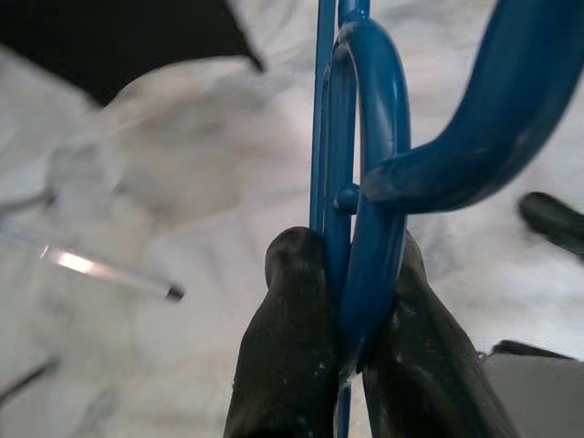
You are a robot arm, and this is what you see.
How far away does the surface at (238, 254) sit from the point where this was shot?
The surface at (238, 254) sits about 78.8cm away.
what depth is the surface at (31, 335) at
Its depth is about 83.9cm.
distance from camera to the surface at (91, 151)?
The camera is 90.2cm from the surface at (91, 151).
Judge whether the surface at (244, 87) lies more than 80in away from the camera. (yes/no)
no
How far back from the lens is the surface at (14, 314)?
It's about 85.7cm away.
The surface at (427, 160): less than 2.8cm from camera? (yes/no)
no
